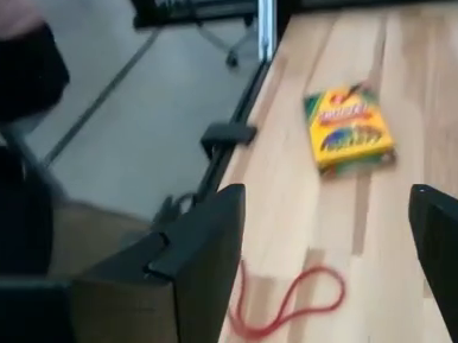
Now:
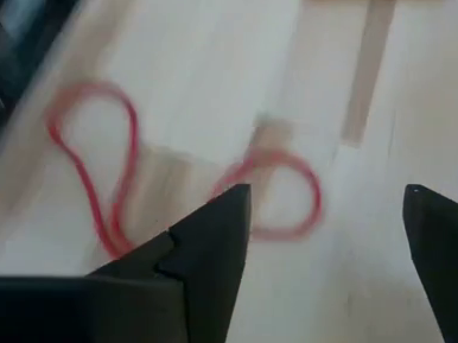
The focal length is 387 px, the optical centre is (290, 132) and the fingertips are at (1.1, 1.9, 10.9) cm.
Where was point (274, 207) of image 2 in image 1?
[319, 296]
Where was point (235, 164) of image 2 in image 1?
[296, 277]
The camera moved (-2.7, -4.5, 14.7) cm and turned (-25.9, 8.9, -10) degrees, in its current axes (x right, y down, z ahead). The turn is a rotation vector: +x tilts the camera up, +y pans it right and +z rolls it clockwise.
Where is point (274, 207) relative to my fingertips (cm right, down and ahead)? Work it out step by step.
Match in image 1: (319, 296)
Lens distortion: small
Corrected for the turn = (319, 296) rotated by (25.9, -8.9, 10) degrees = (246, 110)
Disparity in y = 110 - 207 = -97 px
Pixels from centre = 110 - 132 = -22 px
Depth = (focal length × move down - pixels from centre × move ahead) / disparity = (387 × (-4.5) - (-22) × 14.7) / (-97) = (-1741.5 - (-323.4)) / (-97) = -1418.1 / (-97) = 14.6 cm
Right of the camera = (x - centre x) × depth / focal length = (274 - 290) × 14.6 / 387 = -0.6 cm
Down from the camera = (y - centre y) × depth / focal length = (207 - 132) × 14.6 / 387 = 2.8 cm
Offset = (right, down, depth) - fingertips = (-0.6, 2.8, 14.6) - (1.1, 1.9, 10.9) = (-1.7, 0.9, 3.7) cm
Is that point where the fingertips would close? no
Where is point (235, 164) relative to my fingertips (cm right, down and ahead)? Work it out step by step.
Match in image 1: (296, 277)
Lens distortion: small
Corrected for the turn = (296, 277) rotated by (25.9, -8.9, 10) degrees = (227, 91)
Disparity in y = 91 - 164 = -73 px
Pixels from centre = 91 - 132 = -41 px
Depth = (focal length × move down - pixels from centre × move ahead) / disparity = (387 × (-4.5) - (-41) × 14.7) / (-73) = (-1741.5 - (-602.7)) / (-73) = -1138.8 / (-73) = 15.6 cm
Right of the camera = (x - centre x) × depth / focal length = (235 - 290) × 15.6 / 387 = -2.2 cm
Down from the camera = (y - centre y) × depth / focal length = (164 - 132) × 15.6 / 387 = 1.3 cm
Offset = (right, down, depth) - fingertips = (-2.2, 1.3, 15.6) - (1.1, 1.9, 10.9) = (-3.3, -0.6, 4.7) cm
Is that point where the fingertips would close? no
